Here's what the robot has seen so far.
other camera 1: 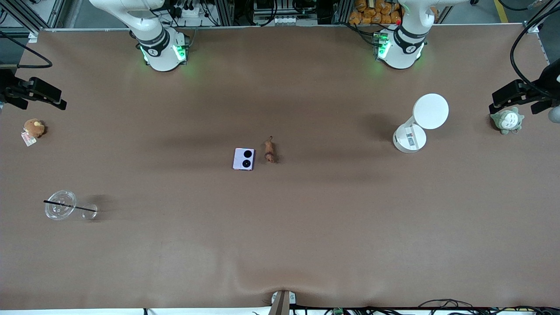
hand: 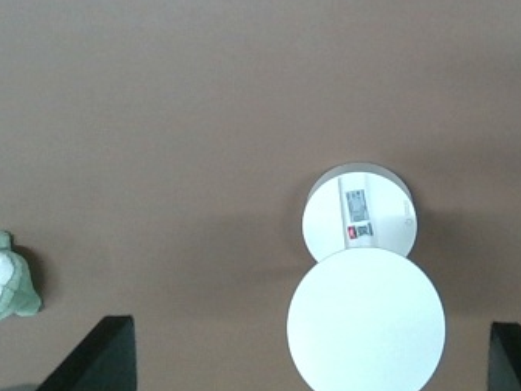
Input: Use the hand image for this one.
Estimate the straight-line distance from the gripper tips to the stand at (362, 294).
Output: Something like 11.5 inches.
